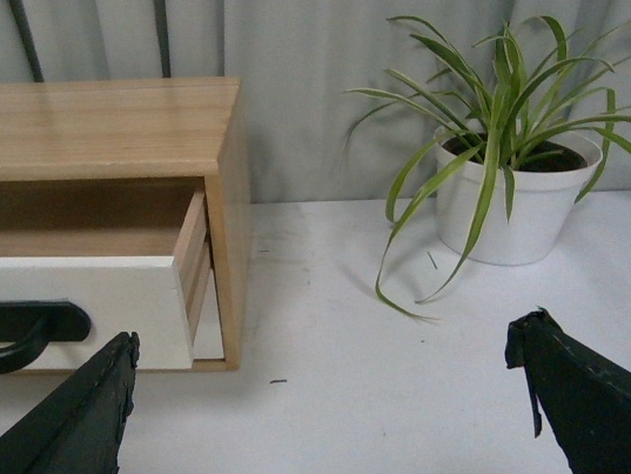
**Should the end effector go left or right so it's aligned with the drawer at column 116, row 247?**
Left, no doubt.

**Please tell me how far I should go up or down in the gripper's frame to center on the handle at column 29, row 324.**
In the gripper's own frame, the vertical correction needed to align with the handle at column 29, row 324 is 10.4 centimetres down.

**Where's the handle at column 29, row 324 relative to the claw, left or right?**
Pretty sure it's left.

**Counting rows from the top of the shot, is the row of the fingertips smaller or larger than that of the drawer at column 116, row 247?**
The row number is larger for the fingertips.

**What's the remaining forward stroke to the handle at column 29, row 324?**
12.0 centimetres more.

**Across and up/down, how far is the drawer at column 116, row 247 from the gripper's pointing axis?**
Move the gripper 13.3 centimetres left and 13.4 centimetres down.

